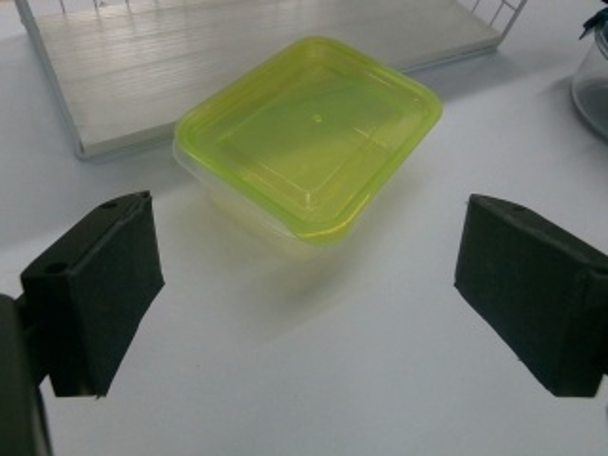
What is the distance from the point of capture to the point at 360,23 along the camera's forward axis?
0.380 meters

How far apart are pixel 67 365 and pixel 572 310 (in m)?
0.092

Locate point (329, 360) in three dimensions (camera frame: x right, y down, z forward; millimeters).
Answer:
(13, 67, 211)

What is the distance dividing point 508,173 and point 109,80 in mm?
300

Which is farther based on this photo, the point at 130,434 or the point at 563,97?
the point at 563,97

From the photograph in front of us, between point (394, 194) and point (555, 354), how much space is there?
209mm

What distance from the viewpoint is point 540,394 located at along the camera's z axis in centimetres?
22.1

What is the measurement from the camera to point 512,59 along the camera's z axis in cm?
41.0

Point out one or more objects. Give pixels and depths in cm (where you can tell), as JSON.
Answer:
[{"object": "wire basket", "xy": [259, 48]}, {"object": "yellow-green lidded container", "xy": [310, 133], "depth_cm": 24.2}]

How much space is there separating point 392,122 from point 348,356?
5.52 inches

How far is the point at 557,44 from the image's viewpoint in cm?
44.2

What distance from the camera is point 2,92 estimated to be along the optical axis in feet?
0.911

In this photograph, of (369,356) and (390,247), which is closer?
(369,356)

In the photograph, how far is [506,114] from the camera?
0.357 metres

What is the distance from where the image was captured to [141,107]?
276mm

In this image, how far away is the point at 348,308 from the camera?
230 millimetres

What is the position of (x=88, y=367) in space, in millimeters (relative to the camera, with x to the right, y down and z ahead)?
(-39, 25, 73)

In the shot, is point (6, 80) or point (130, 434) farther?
point (6, 80)
